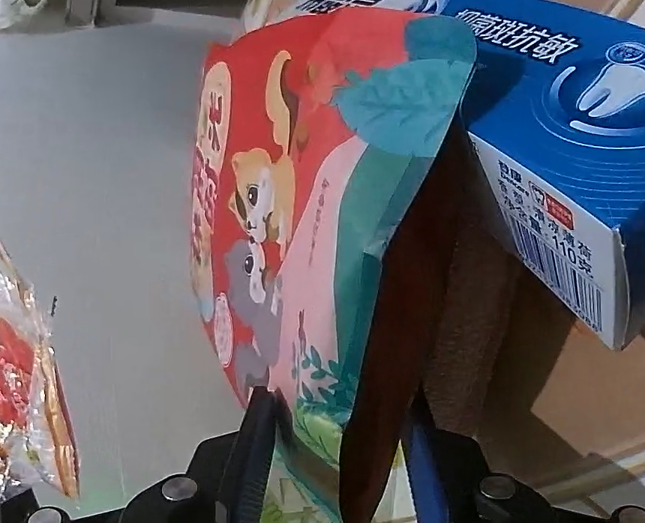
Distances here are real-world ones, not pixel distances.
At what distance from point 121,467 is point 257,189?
0.41 m

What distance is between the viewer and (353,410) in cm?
9.3

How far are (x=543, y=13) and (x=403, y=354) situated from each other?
0.08 meters

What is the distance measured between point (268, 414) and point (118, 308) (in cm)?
47.5

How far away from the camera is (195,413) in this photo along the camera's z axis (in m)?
0.47

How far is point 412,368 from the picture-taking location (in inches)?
3.72

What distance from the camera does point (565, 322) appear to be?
0.368ft

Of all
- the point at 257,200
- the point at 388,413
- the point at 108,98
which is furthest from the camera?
the point at 108,98

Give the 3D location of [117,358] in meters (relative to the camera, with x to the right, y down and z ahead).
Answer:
(-0.235, 0.107, 0.480)

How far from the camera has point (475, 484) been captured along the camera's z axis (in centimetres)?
7.8

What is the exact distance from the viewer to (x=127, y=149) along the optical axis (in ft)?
2.26

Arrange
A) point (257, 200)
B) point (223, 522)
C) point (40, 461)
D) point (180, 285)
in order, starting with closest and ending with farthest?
point (223, 522) < point (257, 200) < point (40, 461) < point (180, 285)

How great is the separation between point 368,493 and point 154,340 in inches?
18.09

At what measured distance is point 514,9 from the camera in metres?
0.09

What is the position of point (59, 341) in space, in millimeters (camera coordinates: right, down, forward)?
(-305, 87, 464)

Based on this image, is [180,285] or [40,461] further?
[180,285]

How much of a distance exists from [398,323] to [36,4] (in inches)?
48.44

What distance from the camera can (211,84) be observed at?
0.16 metres

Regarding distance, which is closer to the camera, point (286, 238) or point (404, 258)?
point (404, 258)

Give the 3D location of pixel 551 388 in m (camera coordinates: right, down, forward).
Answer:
(0.065, 0.035, 0.115)

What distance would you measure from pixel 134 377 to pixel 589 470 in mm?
476

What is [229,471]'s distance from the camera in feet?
0.28
